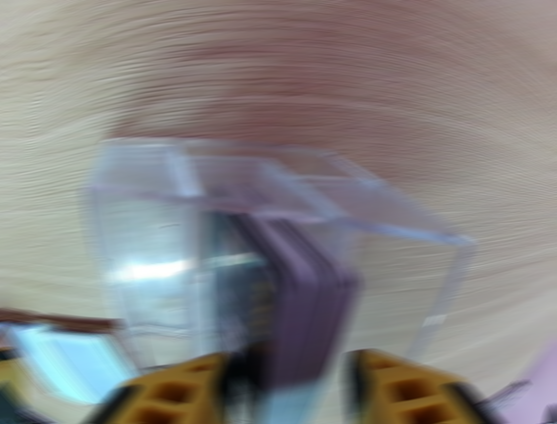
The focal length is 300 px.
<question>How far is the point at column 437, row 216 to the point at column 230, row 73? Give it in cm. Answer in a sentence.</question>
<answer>The real-world distance between the point at column 437, row 216 and the point at column 230, row 73 is approximately 11.5 cm.</answer>
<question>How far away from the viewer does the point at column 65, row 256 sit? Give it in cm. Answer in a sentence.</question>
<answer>The point at column 65, row 256 appears at a camera distance of 11.8 cm.</answer>
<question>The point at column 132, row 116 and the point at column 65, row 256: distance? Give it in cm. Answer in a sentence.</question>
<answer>The 3D distance between the point at column 132, row 116 and the point at column 65, row 256 comes to 8.5 cm.</answer>
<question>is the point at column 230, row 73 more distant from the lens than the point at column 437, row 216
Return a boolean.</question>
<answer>false</answer>
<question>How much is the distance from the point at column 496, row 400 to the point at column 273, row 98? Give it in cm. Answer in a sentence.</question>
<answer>Measured in 3D, the distance from the point at column 496, row 400 to the point at column 273, row 98 is 58.2 cm.</answer>
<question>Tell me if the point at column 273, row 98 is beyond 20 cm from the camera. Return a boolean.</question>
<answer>false</answer>
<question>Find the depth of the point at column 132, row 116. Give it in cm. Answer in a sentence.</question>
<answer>The point at column 132, row 116 lies at roughly 9.7 cm from the camera.</answer>
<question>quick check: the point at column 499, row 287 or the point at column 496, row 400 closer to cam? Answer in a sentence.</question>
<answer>Looking at the point at column 499, row 287 and the point at column 496, row 400, what sits nearer the lens is the point at column 499, row 287.</answer>
